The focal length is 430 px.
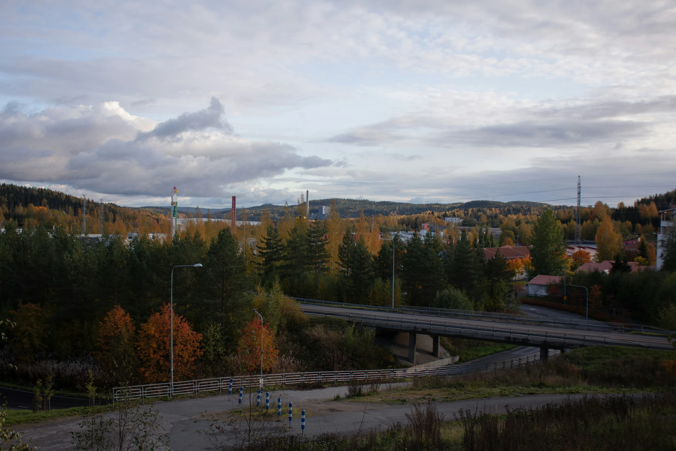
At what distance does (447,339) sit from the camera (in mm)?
48094

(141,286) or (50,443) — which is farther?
(141,286)

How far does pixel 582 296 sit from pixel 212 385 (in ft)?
182

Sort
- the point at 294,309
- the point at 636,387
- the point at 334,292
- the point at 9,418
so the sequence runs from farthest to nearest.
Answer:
the point at 334,292
the point at 294,309
the point at 636,387
the point at 9,418

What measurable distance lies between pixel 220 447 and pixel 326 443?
4791mm

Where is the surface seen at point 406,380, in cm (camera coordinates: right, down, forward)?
(512, 1164, 3241)

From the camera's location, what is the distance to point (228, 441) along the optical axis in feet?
49.9

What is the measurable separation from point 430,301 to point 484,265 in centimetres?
1117

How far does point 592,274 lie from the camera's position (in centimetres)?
6159

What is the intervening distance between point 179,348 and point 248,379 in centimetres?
770

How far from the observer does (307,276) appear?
59500 mm

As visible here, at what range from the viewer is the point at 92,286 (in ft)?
140

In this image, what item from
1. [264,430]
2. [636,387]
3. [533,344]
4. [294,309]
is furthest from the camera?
[294,309]

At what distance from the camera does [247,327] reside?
35.8 meters

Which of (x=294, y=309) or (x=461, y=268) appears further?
(x=461, y=268)

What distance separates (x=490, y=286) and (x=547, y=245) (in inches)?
916

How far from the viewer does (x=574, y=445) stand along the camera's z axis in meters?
10.6

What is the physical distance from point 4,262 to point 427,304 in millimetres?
50656

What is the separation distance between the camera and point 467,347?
49062 millimetres

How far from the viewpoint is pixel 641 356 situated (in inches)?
1177

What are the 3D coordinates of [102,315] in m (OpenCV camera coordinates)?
(-23.06, 8.75, 42.22)

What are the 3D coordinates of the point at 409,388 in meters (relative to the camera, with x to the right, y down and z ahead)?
(4.46, 10.08, 26.78)

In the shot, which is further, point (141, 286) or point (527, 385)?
point (141, 286)
